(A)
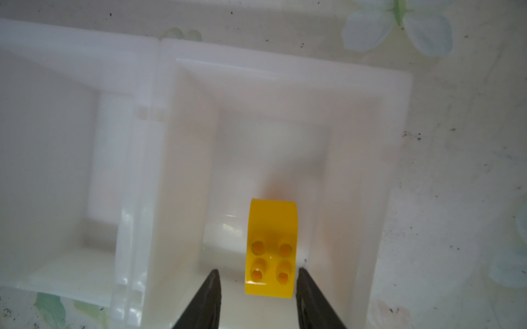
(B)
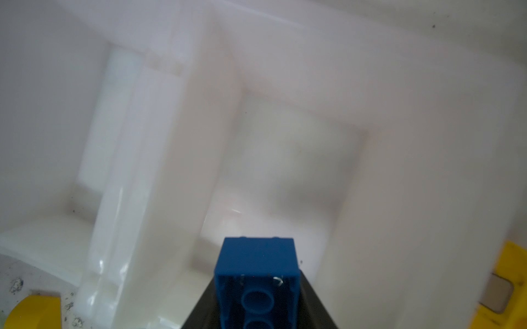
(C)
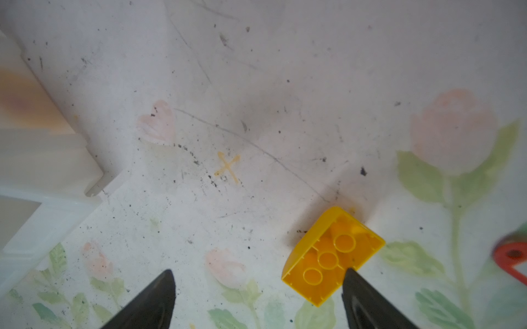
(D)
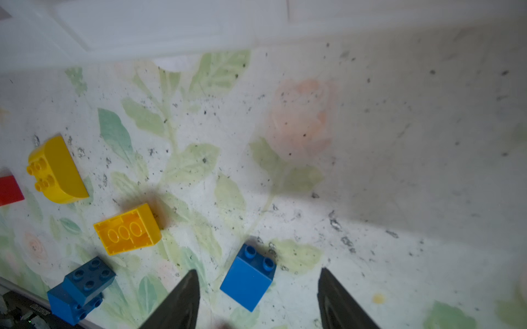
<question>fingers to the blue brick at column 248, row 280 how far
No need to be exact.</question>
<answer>5 cm</answer>
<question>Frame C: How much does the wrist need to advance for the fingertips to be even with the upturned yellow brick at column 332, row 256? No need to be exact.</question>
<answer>2 cm</answer>
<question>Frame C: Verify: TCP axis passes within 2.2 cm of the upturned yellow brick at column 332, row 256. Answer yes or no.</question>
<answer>No</answer>
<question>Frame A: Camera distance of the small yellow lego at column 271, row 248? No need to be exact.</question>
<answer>12 cm</answer>
